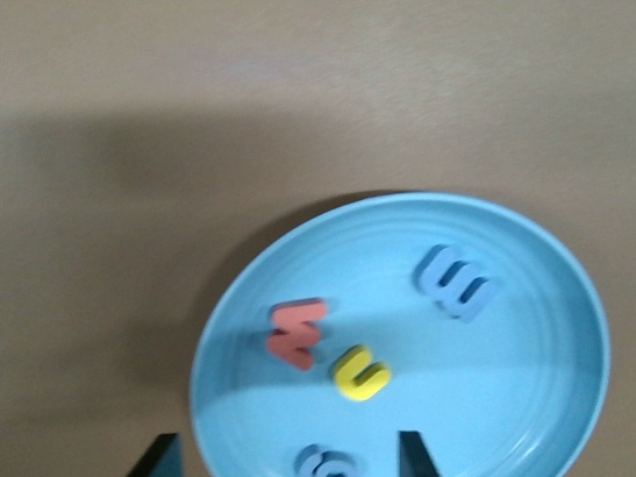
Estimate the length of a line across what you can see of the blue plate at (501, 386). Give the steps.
Actual size ≈ 19.3 cm
Edge pixels: (195, 434), (600, 304)
Apparent size = √((600 - 195)² + (434 - 304)²) = 425 px
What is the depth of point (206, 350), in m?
0.195
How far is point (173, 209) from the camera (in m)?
0.199
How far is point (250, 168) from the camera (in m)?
0.195
